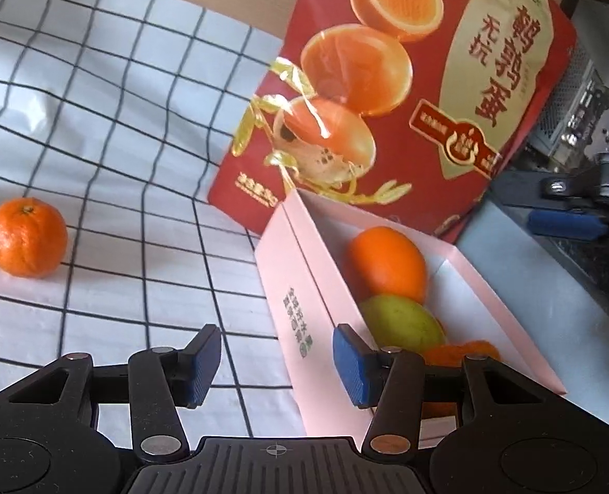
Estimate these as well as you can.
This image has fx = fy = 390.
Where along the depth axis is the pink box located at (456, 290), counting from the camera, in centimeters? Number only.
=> 36.8
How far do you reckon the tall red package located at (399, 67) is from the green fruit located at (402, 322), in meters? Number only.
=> 0.194
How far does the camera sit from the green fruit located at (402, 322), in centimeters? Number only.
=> 23.8
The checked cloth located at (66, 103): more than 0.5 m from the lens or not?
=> no
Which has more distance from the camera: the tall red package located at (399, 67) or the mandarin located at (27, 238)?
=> tall red package
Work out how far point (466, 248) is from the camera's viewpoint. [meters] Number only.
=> 0.427
